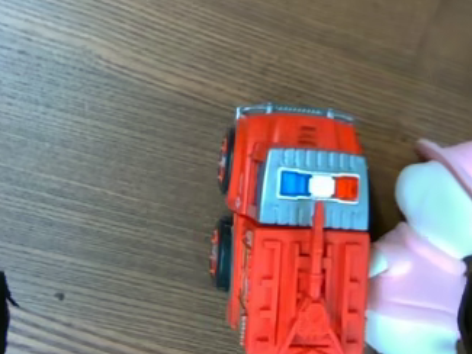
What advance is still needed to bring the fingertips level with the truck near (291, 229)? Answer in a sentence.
That'd be 6.7 cm.

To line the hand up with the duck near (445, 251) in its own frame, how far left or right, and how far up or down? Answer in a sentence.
Go 9.1 cm right and 6.6 cm down.

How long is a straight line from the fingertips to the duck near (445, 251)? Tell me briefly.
Estimated at 14.4 cm.

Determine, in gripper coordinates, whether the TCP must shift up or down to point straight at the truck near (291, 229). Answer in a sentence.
It's down.

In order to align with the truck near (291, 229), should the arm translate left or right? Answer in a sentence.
It's right for the truck near (291, 229).

